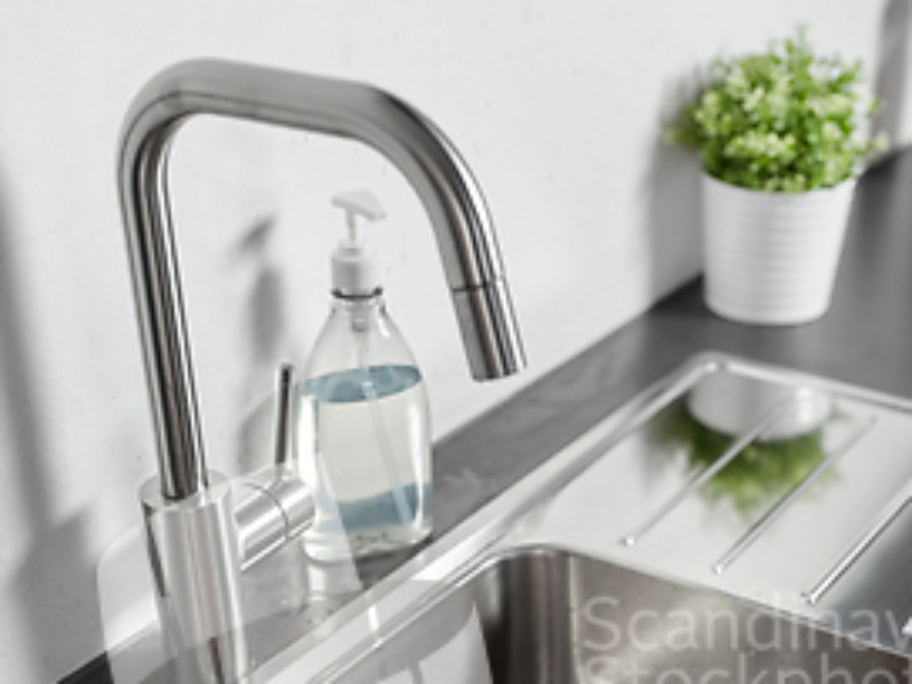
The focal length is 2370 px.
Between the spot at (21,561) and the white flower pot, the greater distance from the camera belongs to the white flower pot.
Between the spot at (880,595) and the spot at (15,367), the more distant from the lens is the spot at (880,595).
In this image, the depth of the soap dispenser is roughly 1.3 metres.
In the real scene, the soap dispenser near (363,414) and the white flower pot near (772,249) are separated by 0.4 metres, point to point.
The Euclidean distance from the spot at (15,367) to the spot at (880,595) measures 0.5 metres.
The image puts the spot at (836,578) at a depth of 1.3 metres.
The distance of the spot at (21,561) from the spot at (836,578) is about 0.5 metres.
